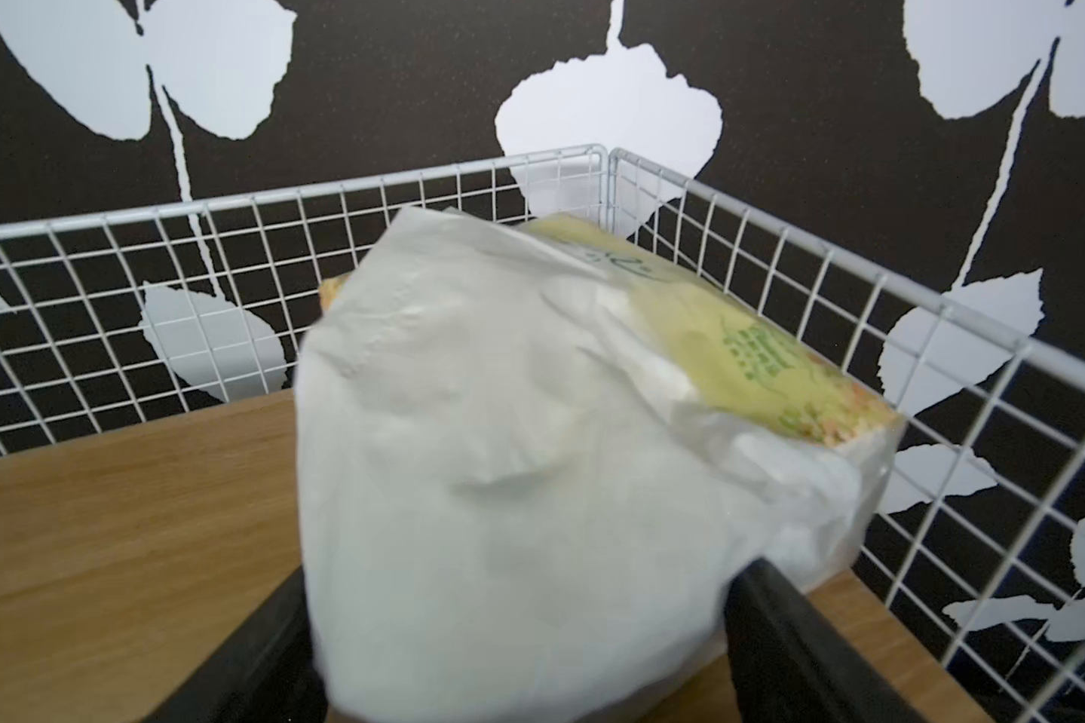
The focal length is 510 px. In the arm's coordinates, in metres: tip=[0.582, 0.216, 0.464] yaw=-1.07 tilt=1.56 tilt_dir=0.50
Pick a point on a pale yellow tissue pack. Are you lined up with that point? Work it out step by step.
Pale yellow tissue pack: at (516, 449)
Spot straight below the gripper: (530, 576)
Error right in the image ≈ -0.002 m
Error up in the image ≈ 0.001 m
Image right, in the arm's axes = (cos(yaw), sin(yaw)) = (cos(-1.07), sin(-1.07)) = (0.480, -0.877)
Image up, in the arm's axes = (-sin(yaw), cos(yaw)) = (0.877, 0.480)
Move = error right × image right + error up × image up = -0.002 × (0.480, -0.877) + 0.001 × (0.877, 0.480) = (0.000, 0.002) m
New position = tip + move = (0.582, 0.216) + (0.000, 0.002) = (0.582, 0.218) m
Distance to move = √(0.000² + 0.002²) = 0.002 m
Lined up (within 0.02 m)? 0.002 < 0.02, so yes
